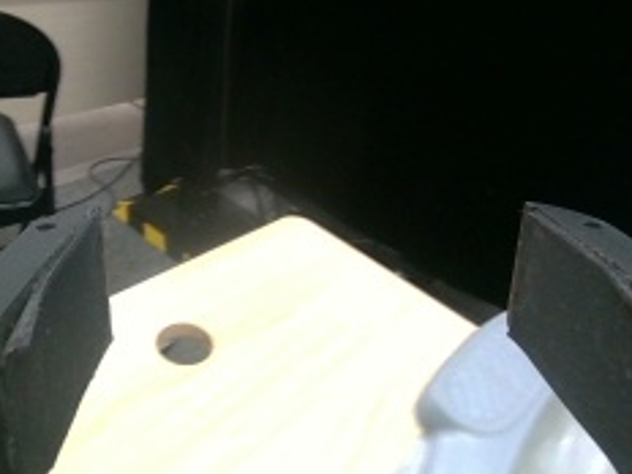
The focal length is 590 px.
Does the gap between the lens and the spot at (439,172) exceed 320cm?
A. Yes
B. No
B
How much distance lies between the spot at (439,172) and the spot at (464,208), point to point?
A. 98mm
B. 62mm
A
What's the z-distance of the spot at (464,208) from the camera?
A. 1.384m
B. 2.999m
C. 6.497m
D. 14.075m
A
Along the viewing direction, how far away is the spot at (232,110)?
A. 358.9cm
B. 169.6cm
B
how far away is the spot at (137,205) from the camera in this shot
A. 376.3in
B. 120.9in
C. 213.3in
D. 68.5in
D
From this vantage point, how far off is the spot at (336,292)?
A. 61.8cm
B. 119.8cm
A
